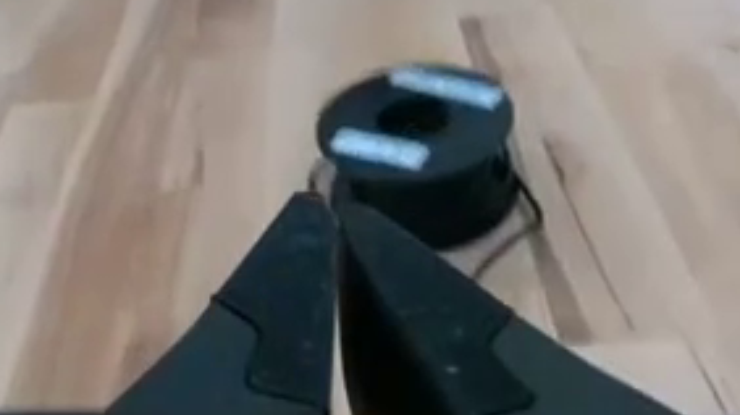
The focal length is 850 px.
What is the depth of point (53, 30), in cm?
48.6
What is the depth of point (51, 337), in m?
0.287
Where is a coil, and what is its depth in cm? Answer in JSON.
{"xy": [418, 158], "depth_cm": 26.7}
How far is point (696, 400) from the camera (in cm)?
22.1
